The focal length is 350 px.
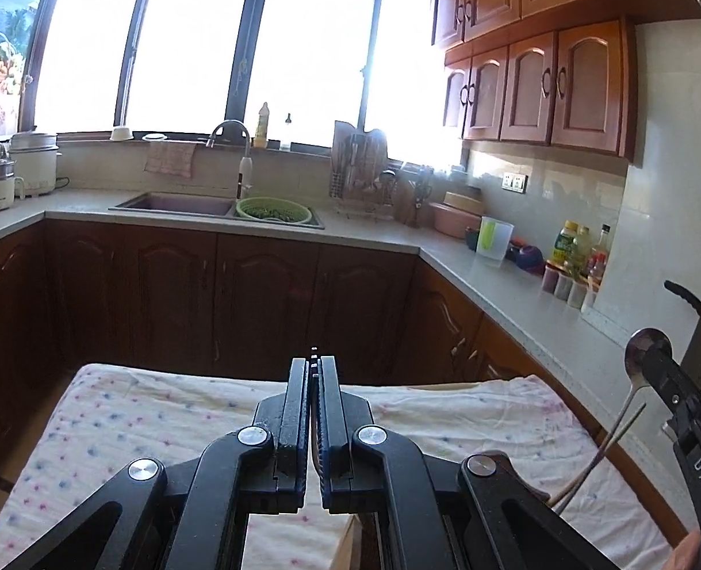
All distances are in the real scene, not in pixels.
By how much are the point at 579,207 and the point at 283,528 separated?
137.4cm

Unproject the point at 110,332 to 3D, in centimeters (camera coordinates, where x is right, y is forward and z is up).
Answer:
(-94.7, 117.0, -19.6)

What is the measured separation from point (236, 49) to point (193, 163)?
68.1cm

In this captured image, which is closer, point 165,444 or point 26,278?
point 165,444

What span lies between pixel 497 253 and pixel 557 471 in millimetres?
939

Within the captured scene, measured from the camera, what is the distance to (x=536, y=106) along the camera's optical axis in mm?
996

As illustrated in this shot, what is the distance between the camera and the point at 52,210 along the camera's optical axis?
3.145ft

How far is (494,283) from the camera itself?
1.02 metres

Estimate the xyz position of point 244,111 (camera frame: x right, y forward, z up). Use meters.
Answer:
(-0.533, 1.636, 0.906)

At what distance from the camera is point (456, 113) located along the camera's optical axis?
61.53 inches

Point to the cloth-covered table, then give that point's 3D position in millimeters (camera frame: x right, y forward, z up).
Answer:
(142,417), at (-250, 359, -167)

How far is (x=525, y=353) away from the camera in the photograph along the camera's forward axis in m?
0.70

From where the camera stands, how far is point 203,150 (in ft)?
4.89

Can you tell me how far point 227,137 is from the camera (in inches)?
61.04

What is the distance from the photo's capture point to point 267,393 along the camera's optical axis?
1.510ft

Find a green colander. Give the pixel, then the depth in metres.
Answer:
[274, 210], 1.377 metres

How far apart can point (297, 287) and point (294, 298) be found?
0.147 ft

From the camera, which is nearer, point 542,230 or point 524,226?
point 542,230

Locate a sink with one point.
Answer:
(176, 205)

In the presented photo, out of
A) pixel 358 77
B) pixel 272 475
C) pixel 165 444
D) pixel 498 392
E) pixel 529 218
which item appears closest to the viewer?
pixel 272 475

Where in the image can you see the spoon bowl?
(639, 348)
